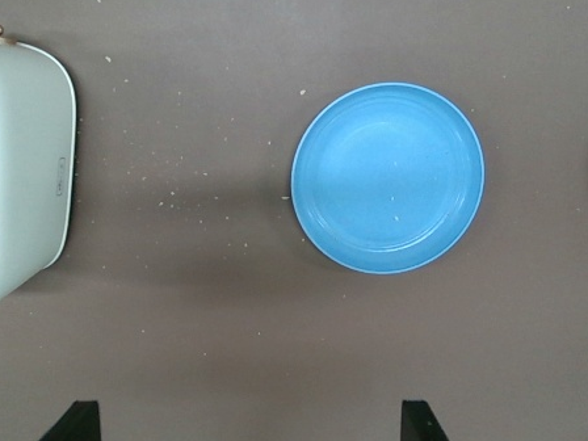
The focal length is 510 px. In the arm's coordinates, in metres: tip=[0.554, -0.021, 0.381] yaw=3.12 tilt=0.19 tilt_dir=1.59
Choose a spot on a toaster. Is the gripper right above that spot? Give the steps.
Toaster: pixel (5, 159)
Spot straight below the gripper: (271, 174)
Gap right in the picture ≈ -0.199 m
Gap up in the picture ≈ 0.046 m
Picture right, in the arm's axes = (cos(yaw), sin(yaw)) = (cos(3.12), sin(3.12)) = (-1.000, 0.022)
Picture up, in the arm's axes = (-sin(yaw), cos(yaw)) = (-0.022, -1.000)
Move = gap right × picture right + gap up × picture up = -0.199 × (-1.000, 0.022) + 0.046 × (-0.022, -1.000) = (0.198, -0.050) m
Target = tip + move = (0.554, -0.021) + (0.198, -0.050) = (0.752, -0.071) m
Distance to move = √(0.198² + (-0.050)²) = 0.204 m
Lined up (within 0.02 m)? 0.204 ≥ 0.02, so no
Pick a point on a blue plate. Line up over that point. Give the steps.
Blue plate: pixel (389, 177)
Spot straight below the gripper: (271, 174)
Gap right in the picture ≈ 0.124 m
Gap up in the picture ≈ -0.005 m
Picture right, in the arm's axes = (cos(yaw), sin(yaw)) = (cos(3.12), sin(3.12)) = (-1.000, 0.022)
Picture up, in the arm's axes = (-sin(yaw), cos(yaw)) = (-0.022, -1.000)
Move = gap right × picture right + gap up × picture up = 0.124 × (-1.000, 0.022) + (-0.005) × (-0.022, -1.000) = (-0.124, 0.008) m
Target = tip + move = (0.554, -0.021) + (-0.124, 0.008) = (0.430, -0.013) m
Distance to move = √((-0.124)² + 0.008²) = 0.124 m
Lined up already (within 0.02 m)? 0.124 ≥ 0.02, so no
